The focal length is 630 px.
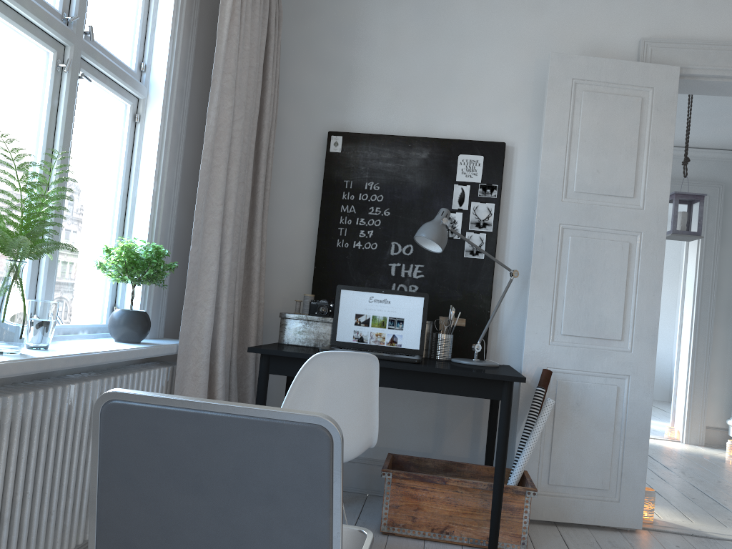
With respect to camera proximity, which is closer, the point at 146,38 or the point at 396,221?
the point at 146,38

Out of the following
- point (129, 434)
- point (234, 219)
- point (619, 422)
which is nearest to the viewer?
point (129, 434)

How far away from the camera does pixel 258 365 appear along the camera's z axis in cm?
332

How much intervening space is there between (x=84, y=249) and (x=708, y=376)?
5.68 meters

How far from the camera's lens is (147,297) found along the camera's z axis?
2.66 metres

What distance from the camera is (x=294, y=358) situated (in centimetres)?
272

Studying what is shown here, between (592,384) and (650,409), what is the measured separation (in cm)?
31

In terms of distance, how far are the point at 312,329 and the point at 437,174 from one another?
1.06m

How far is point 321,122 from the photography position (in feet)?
11.5

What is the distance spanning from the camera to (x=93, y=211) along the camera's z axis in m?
2.45

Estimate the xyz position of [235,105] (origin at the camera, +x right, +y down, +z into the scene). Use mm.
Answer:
(-578, -800, 2807)

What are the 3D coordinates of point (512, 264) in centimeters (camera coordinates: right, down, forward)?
(77, -11, 334)

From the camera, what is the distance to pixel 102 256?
2.47m

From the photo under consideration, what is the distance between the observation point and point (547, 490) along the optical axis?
3123 millimetres

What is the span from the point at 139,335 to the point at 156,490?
1.43 metres

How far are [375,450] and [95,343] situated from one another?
165cm

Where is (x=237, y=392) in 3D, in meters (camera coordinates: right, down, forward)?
(-0.64, 0.53, 3.16)

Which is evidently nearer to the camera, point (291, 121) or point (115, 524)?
point (115, 524)

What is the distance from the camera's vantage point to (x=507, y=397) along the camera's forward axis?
2.59 metres

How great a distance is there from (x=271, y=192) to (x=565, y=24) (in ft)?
5.94

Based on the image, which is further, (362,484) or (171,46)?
(362,484)

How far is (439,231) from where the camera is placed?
2.86 meters

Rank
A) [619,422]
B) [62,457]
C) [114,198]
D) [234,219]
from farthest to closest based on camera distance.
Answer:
[619,422]
[234,219]
[114,198]
[62,457]
